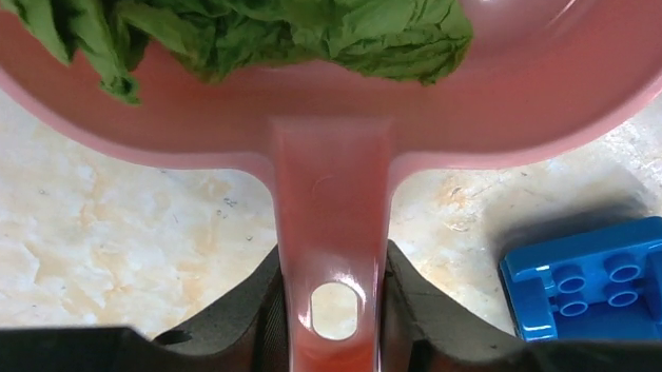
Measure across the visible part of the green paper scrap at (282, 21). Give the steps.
Real span ≈ 8.5 cm
Edges: (21, 21), (468, 21)
Span in the image = 468 - 21 = 447 px
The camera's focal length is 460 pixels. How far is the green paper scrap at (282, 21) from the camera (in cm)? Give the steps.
Distance from the camera = focal length × real span / span in the image = 460 × 8.5 / 447 = 8.7 cm
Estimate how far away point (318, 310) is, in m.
0.122
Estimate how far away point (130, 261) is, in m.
0.175
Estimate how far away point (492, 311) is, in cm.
20.0
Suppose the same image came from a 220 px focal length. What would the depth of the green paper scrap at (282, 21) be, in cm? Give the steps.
Distance from the camera = focal length × real span / span in the image = 220 × 8.5 / 447 = 4.2 cm
